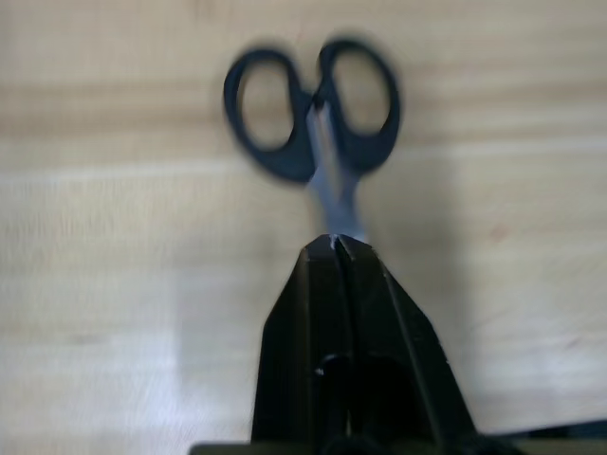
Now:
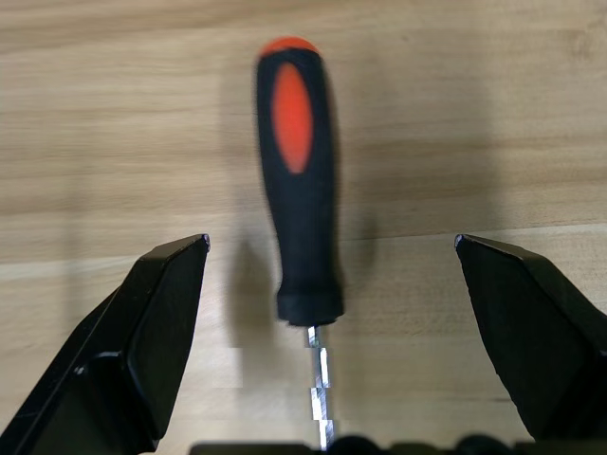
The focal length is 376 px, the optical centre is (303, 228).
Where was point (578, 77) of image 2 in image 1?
[205, 36]
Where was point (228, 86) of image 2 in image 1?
out of view
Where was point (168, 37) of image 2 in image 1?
out of view
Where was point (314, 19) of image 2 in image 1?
out of view
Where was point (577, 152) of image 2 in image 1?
[197, 101]
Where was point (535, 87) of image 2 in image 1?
[166, 43]
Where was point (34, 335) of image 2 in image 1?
out of view
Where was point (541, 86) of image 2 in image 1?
[171, 42]
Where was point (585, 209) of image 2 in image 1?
[198, 153]
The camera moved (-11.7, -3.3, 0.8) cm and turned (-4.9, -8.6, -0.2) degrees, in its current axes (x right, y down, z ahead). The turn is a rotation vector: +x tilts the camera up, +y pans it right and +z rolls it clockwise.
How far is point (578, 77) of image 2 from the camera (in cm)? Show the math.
Match in image 1: (205, 36)
Lens distortion: small
Corrected for the turn = (205, 36) rotated by (4.9, 8.6, 0.2) degrees = (261, -1)
Disparity in x = 261 - 578 = -317 px
Pixels from centre = 261 - 303 = -42 px
Depth = (focal length · move right - pixels from centre · move ahead) / disparity = (376 · (-11.7) - (-42) · 0.8) / (-317) = (-4399.2 - (-33.6)) / (-317) = -4365.6 / (-317) = 13.8 cm
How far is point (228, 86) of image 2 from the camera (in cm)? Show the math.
Match in image 1: out of view, so can't triangulate
Depth ≈ 14.1 cm
